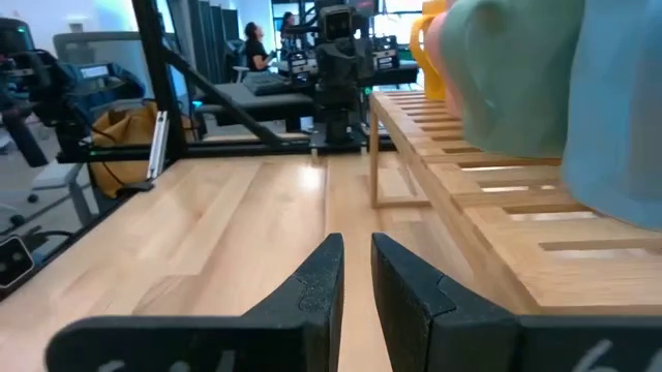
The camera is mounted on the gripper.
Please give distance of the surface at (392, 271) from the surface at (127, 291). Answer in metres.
Close to 0.369m.
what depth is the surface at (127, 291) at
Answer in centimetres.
Somewhere near 35.5cm.
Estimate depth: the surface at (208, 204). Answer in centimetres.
I'd say 53.6cm.
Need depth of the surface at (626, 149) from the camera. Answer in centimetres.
Somewhere near 11.5cm.
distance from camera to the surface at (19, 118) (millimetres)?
Around 614mm.
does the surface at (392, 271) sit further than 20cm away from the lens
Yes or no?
No
